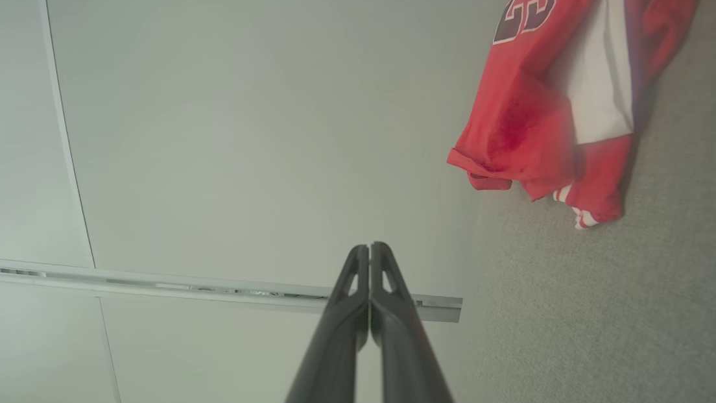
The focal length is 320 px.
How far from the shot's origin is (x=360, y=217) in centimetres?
76.7

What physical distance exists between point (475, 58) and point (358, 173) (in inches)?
13.81

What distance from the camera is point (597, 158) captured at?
204 millimetres

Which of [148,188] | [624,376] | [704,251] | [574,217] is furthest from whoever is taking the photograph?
[148,188]

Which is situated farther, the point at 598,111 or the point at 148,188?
the point at 148,188

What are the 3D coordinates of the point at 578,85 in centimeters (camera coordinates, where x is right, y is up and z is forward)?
(15.4, 8.1, 21.5)

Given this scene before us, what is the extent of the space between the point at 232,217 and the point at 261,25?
1.455ft

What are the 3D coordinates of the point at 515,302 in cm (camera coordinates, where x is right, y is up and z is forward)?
(15.3, -9.8, 30.8)

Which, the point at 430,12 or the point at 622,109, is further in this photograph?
the point at 430,12

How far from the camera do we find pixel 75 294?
34.92 inches

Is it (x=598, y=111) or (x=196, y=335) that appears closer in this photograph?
(x=598, y=111)

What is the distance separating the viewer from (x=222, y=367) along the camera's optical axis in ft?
2.904

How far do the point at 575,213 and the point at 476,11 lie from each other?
57.4cm

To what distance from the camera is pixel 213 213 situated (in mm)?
796

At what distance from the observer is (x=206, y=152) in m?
0.760

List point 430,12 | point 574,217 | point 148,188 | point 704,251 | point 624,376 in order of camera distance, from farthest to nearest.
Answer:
point 148,188, point 430,12, point 574,217, point 624,376, point 704,251

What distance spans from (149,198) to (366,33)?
65.0 cm

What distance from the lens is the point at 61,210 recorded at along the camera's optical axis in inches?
32.44

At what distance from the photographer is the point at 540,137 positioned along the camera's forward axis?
23.1 cm

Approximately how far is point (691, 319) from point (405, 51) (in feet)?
2.127

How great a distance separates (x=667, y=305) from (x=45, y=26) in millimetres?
1128

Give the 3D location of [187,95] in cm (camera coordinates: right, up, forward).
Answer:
(-38.8, 24.2, 73.0)

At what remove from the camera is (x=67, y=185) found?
804 millimetres
